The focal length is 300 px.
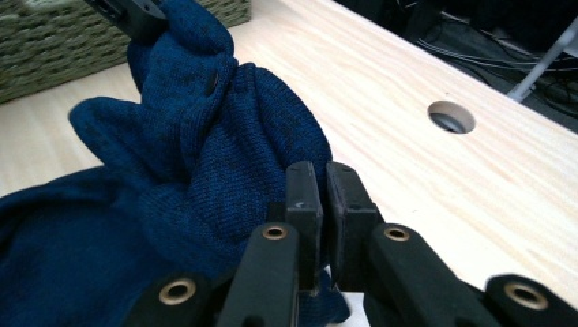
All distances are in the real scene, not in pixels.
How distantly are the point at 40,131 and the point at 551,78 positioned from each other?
91.37 inches

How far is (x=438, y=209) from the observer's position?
0.809 feet

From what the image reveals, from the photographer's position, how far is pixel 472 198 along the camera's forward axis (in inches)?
10.06

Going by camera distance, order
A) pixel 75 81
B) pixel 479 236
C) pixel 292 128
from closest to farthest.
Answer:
pixel 292 128 → pixel 479 236 → pixel 75 81

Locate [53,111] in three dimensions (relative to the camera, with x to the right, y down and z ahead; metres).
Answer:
(-0.233, -0.053, 0.292)

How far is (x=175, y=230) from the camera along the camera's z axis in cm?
13.3

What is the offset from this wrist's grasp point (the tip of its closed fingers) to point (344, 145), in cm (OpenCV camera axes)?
(4.5, -2.7, 17.0)

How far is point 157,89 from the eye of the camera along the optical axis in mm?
149

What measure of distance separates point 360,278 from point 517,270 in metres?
0.213

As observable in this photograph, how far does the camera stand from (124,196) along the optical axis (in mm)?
235

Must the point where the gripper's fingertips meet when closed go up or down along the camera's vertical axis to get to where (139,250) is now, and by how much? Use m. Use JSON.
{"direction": "down", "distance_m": 0.054}

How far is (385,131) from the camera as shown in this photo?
11.66 inches

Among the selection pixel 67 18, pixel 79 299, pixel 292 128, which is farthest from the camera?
pixel 67 18

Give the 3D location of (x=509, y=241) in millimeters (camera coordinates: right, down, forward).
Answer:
(176, 62, 233)

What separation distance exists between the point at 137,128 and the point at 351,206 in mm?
125

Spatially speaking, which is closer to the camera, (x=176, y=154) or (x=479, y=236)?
(x=176, y=154)

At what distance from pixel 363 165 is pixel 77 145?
26.2cm

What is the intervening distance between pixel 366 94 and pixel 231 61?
221 mm

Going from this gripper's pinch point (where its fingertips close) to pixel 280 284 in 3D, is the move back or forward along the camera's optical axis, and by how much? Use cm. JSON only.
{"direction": "back", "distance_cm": 5.7}

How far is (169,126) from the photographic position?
13.7cm

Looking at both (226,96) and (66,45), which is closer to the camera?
(226,96)

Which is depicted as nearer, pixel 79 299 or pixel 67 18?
pixel 79 299

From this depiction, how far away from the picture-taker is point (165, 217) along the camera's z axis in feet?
0.443

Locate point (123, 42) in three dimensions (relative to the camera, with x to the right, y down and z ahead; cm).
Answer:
(-18.2, -13.5, 32.6)

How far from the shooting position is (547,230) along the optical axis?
9.48 inches

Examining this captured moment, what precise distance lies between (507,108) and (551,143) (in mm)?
57

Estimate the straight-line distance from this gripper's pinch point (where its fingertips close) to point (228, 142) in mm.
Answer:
47
